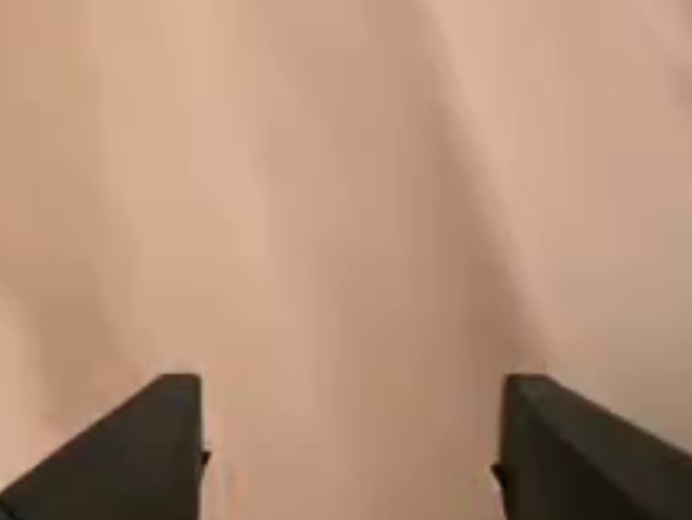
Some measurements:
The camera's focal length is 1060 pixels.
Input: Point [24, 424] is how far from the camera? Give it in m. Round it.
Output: 0.24 m, roughly.
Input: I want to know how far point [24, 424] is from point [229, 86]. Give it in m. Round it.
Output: About 0.09 m, straight-line.
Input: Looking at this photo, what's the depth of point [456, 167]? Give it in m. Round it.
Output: 0.23 m.
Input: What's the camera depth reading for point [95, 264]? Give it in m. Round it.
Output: It's about 0.24 m away.
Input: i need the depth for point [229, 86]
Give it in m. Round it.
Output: Its depth is about 0.23 m.
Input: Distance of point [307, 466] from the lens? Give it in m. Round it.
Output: Somewhere near 0.23 m.
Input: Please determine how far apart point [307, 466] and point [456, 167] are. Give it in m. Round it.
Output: I'd say 0.07 m.
